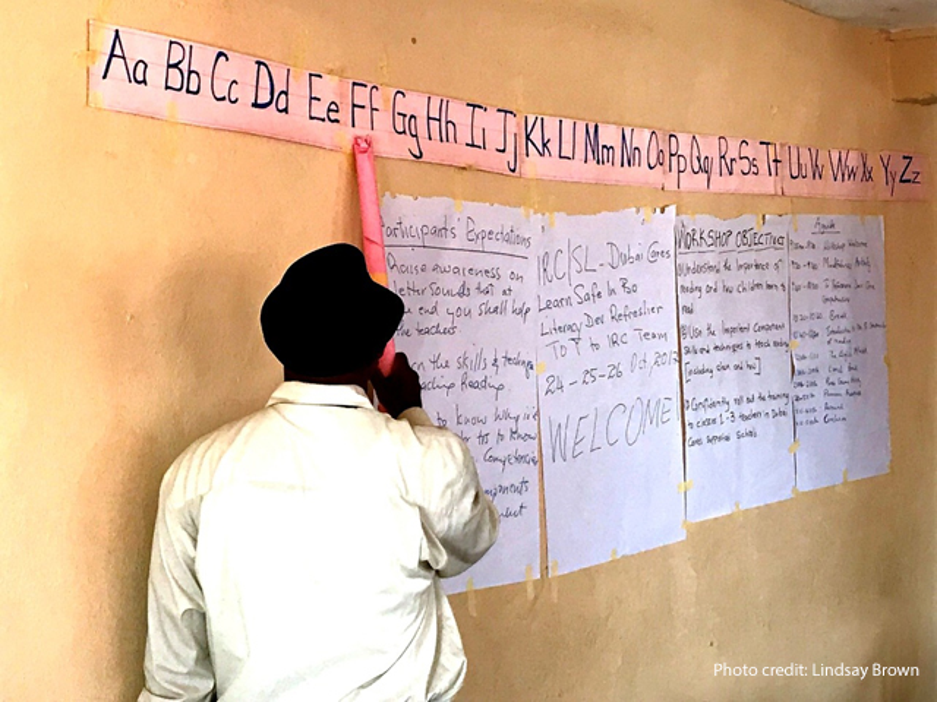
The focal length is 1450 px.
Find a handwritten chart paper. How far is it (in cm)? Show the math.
Location: (476, 353)
Edge pixels: (444, 198), (520, 578)
Apparent span = √((520 - 444)² + (578 - 198)²) = 388 px
Real span ≈ 82.3 cm
Depth = focal length · real span / apparent span = 1450 · 82.3 / 388 = 307.6 cm
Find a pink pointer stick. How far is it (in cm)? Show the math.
Location: (372, 227)
Edge pixels: (360, 136), (387, 373)
Apparent span = √((387 - 360)² + (373 - 136)²) = 239 px
Real span ≈ 45.7 cm
Depth = focal length · real span / apparent span = 1450 · 45.7 / 239 = 277.3 cm
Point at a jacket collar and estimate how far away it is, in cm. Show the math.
Location: (319, 395)
Edge pixels: (273, 394), (369, 399)
Apparent span = √((369 - 273)² + (399 - 394)²) = 96 px
Real span ≈ 15.7 cm
Depth = focal length · real span / apparent span = 1450 · 15.7 / 96 = 237.1 cm
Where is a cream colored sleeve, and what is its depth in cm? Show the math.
Location: (450, 497)
Edge pixels: (420, 408), (467, 568)
Apparent span = √((467 - 420)² + (568 - 408)²) = 167 px
Real span ≈ 27.7 cm
Depth = focal length · real span / apparent span = 1450 · 27.7 / 167 = 240.5 cm
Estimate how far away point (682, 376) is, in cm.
356.1
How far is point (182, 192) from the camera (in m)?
2.56
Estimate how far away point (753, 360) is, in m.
3.78
